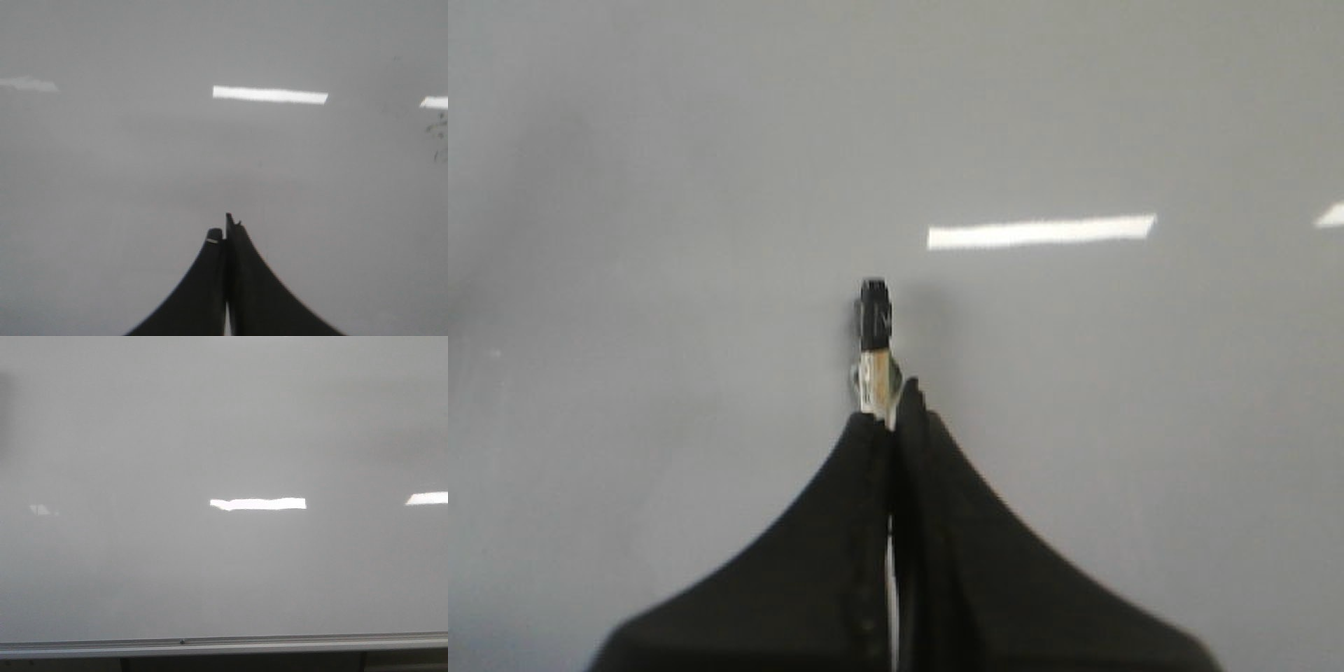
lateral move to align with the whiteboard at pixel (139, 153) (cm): left 9.7
